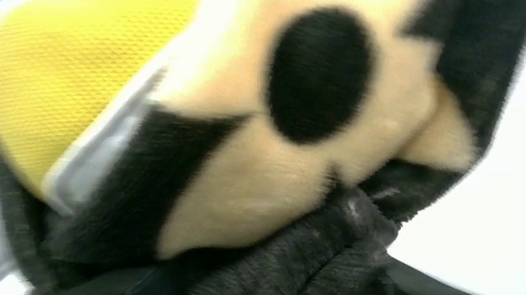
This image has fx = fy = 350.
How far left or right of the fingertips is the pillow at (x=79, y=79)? It's 0.051 m to the left.
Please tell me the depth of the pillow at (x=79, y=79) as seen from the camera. Close to 0.094 m.
